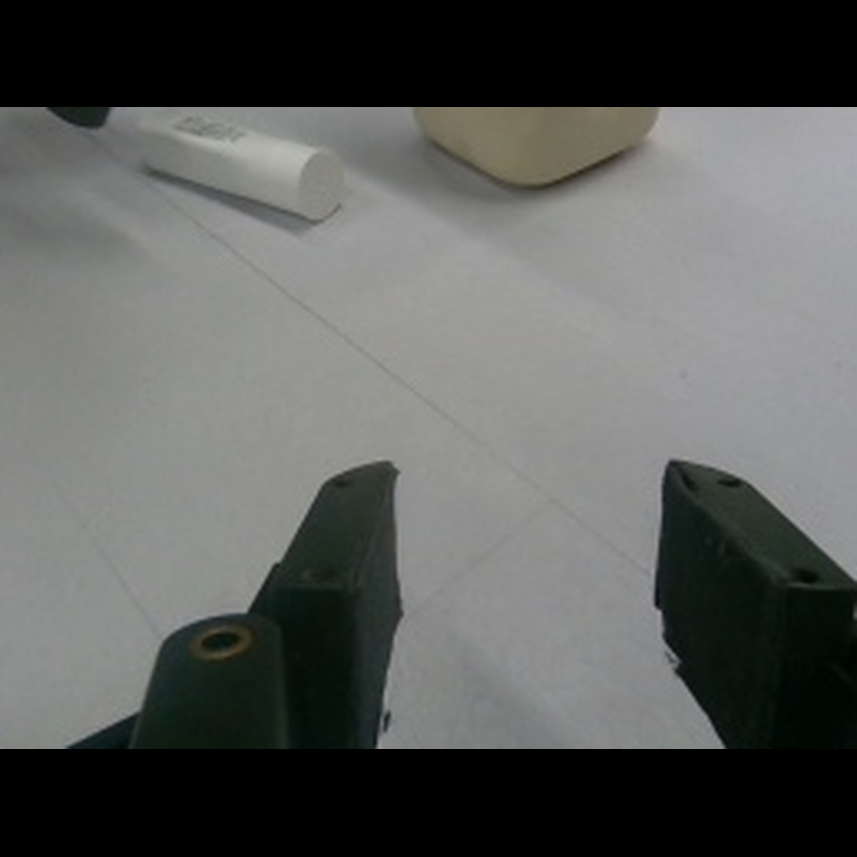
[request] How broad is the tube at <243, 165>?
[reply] About 2.2 cm.
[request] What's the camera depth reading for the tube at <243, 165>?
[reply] 26.1 cm or so.
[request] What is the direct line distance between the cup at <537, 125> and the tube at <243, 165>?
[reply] Close to 10.7 cm.
